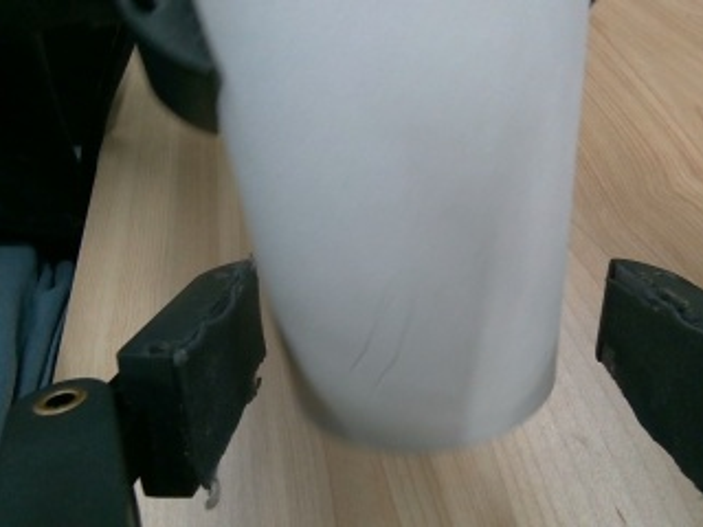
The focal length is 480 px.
- lens-to-pixel (x=148, y=411) distance: 6.8 cm.
- pixel (x=165, y=207) camera distance: 28.5 cm.
- viewer distance to pixel (x=622, y=497): 14.9 cm.
- nearer item, pixel (x=88, y=330) vs pixel (x=466, y=457): Pixel (x=466, y=457).
- lens-to-pixel (x=682, y=185) distance: 21.9 cm.
- pixel (x=396, y=315) depth value: 8.4 cm.
